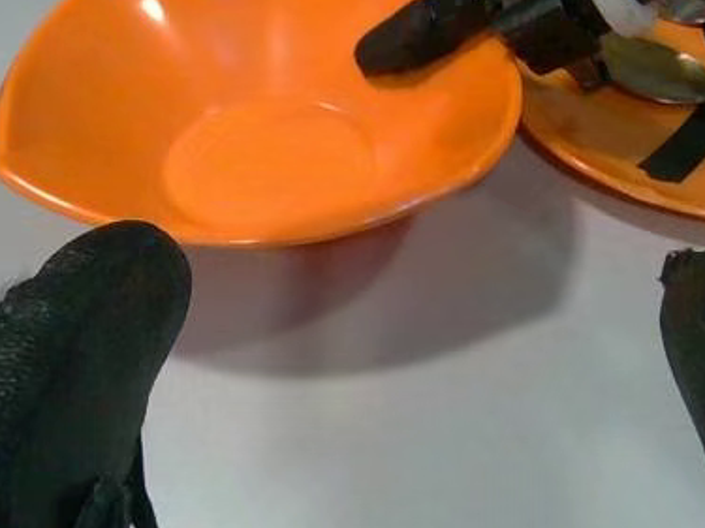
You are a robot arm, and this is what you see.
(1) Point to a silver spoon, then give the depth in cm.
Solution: (690, 74), 34cm
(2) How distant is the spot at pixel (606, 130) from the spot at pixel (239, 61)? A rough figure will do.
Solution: 17cm
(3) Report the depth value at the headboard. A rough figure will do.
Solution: No headboard in this image
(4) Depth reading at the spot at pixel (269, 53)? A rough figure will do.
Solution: 36cm
